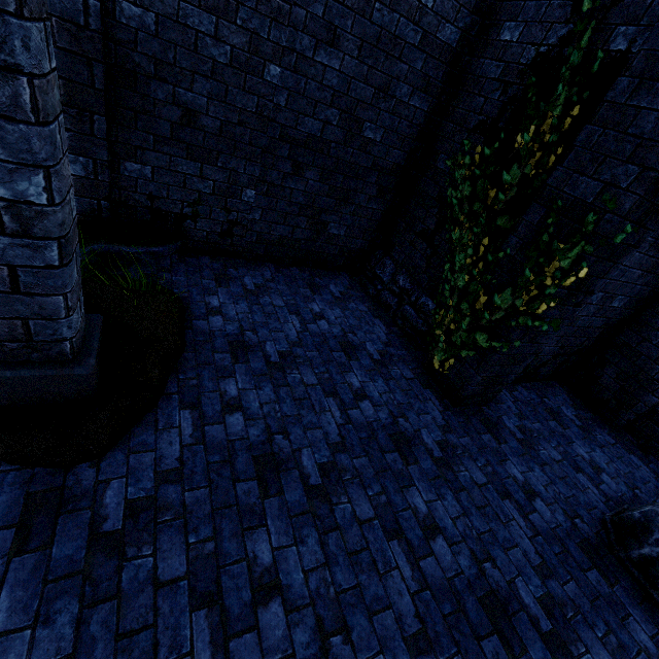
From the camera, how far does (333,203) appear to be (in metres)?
5.41

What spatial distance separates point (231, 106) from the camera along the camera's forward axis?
4.08 meters

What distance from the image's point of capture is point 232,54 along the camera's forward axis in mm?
3762

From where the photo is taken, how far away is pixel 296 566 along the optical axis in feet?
7.73

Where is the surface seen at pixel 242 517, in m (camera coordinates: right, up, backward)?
(-0.66, -1.42, -2.49)

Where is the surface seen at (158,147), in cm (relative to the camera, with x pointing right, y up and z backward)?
(-213, 226, -409)

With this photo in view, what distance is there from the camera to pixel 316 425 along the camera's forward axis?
338 cm

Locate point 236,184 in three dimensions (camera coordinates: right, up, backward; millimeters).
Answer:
(-1328, 2062, -4695)

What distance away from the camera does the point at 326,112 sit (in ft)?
14.8

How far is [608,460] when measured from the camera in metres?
4.58

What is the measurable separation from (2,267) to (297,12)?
4.00 meters

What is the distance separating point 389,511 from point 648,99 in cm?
407

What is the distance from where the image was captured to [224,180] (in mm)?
4609

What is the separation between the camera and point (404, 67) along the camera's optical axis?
14.7 feet

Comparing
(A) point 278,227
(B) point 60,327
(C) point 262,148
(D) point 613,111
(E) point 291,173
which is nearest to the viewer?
(B) point 60,327

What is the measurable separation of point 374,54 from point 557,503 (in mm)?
5845

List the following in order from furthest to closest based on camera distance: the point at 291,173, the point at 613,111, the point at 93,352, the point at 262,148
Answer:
1. the point at 291,173
2. the point at 262,148
3. the point at 613,111
4. the point at 93,352

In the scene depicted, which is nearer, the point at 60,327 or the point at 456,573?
the point at 60,327

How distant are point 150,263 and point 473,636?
5202 millimetres

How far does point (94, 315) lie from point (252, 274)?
2632 millimetres

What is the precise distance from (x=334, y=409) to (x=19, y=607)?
2.60 meters

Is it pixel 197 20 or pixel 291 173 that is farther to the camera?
pixel 291 173

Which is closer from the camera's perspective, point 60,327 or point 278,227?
point 60,327
